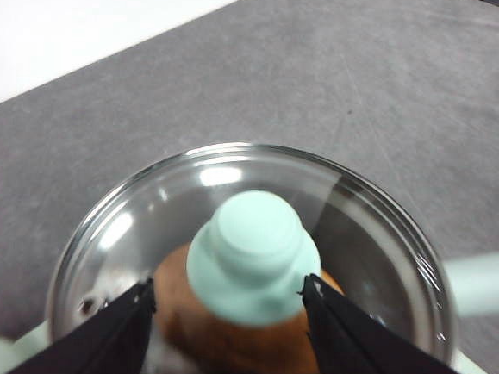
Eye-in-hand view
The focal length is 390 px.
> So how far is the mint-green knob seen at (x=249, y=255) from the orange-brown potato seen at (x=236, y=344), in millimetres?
42 mm
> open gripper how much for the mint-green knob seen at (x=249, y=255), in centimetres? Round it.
4 cm
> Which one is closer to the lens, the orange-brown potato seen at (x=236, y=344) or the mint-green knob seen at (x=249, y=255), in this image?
The mint-green knob
